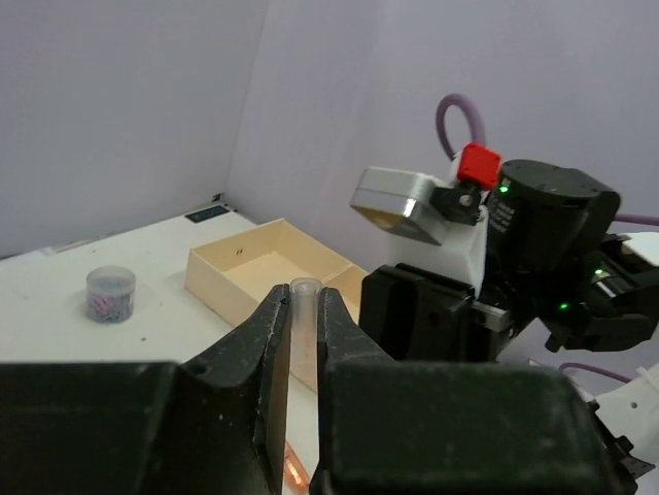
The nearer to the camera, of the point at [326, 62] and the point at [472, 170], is the point at [472, 170].
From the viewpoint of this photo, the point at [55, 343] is 477 millimeters away.
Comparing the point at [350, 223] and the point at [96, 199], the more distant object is the point at [350, 223].
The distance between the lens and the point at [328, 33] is 740 millimeters.
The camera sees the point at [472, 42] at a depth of 636 millimeters.
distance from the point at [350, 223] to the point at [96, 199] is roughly 466 millimeters
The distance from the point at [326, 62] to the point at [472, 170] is 659 millimeters.
